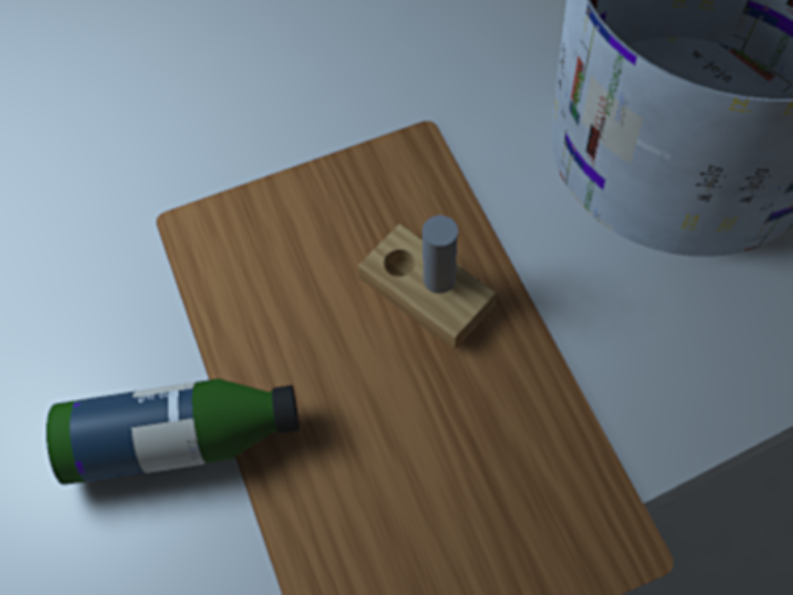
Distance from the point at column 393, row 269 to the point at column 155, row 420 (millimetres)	200mm
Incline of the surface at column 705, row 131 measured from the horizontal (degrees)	89 degrees
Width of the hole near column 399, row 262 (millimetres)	22mm
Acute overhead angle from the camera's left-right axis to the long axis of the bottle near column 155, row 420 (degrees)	9 degrees
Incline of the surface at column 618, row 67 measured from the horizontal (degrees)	90 degrees
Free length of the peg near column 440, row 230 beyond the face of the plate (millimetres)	64mm
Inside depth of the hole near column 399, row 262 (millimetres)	16mm
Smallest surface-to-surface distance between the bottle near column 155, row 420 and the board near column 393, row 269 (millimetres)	97mm
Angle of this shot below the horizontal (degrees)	62 degrees
